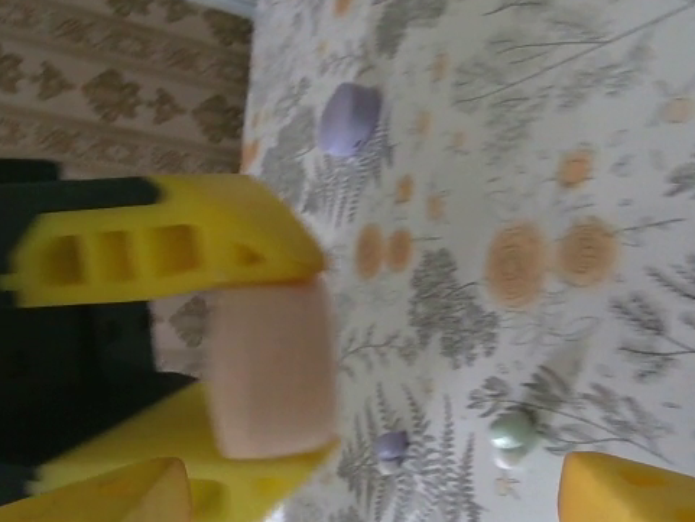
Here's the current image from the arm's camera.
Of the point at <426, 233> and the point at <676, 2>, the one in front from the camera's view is the point at <676, 2>.
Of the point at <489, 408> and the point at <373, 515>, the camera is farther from the point at <373, 515>.
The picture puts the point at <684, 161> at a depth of 19.8 cm.
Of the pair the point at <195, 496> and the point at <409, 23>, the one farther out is the point at <409, 23>.
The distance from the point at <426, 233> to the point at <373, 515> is 18.4 cm.
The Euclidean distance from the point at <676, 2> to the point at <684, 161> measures 6.2 cm.
